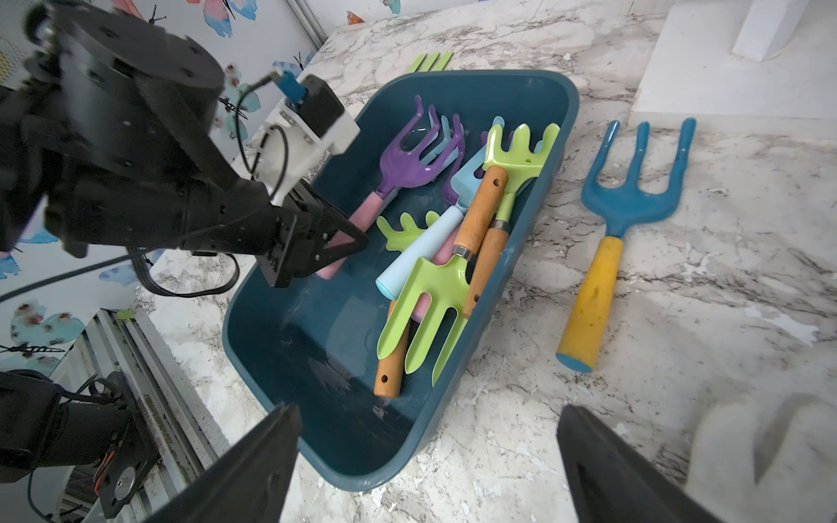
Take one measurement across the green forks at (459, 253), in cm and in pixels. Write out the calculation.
True size ≈ 18.3 cm
Opposite edges: (405, 366), (501, 169)
Size in the image = √((501 − 405)² + (366 − 169)²) = 219 px
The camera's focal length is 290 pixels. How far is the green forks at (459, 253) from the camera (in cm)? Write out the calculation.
Depth = focal length × true size ÷ size in the image = 290 × 18.3 ÷ 219 = 24.2 cm
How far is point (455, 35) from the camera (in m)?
0.483
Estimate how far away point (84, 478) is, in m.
0.351
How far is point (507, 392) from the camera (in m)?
0.231
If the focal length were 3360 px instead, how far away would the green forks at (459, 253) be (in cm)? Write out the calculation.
Depth = focal length × true size ÷ size in the image = 3360 × 18.3 ÷ 219 = 280.8 cm
